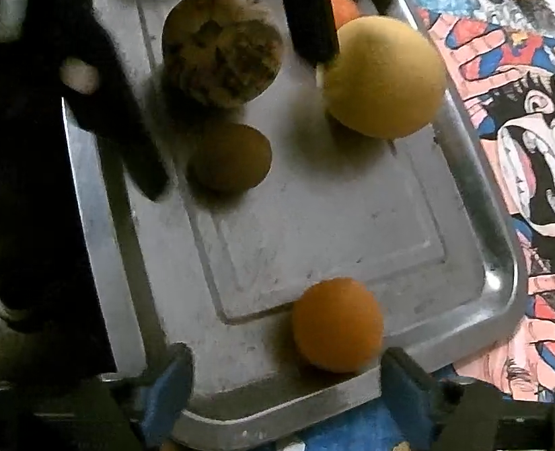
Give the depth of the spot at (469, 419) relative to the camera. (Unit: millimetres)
81 mm

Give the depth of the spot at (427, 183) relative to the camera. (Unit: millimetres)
254 mm

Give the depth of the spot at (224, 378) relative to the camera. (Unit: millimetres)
182 mm

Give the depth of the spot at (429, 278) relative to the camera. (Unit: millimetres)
233 mm

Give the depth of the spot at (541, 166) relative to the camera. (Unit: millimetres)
294 mm

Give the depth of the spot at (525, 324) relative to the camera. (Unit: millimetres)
243 mm

